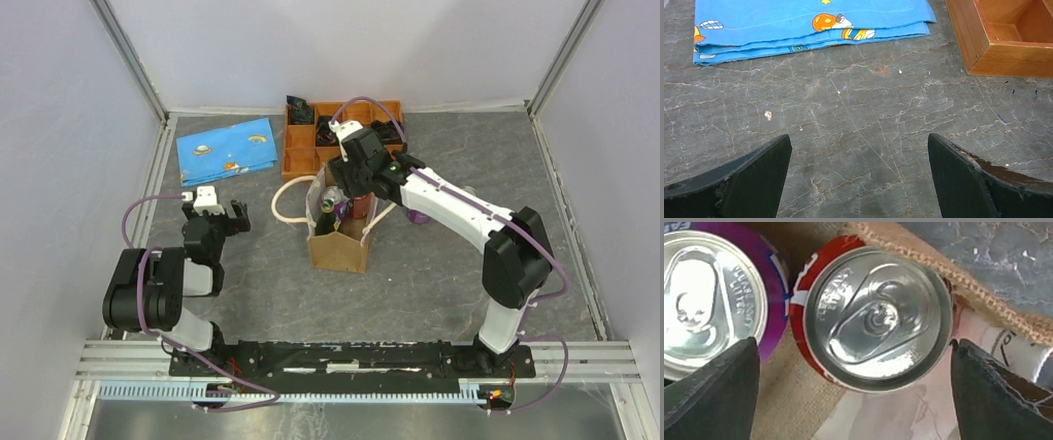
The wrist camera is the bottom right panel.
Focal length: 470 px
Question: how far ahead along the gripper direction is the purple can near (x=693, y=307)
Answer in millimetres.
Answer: 19 millimetres along the approach axis.

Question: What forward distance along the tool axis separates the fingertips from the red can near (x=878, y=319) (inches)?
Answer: Still 0.7 inches.

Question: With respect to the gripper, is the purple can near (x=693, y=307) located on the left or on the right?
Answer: It's left for the purple can near (x=693, y=307).

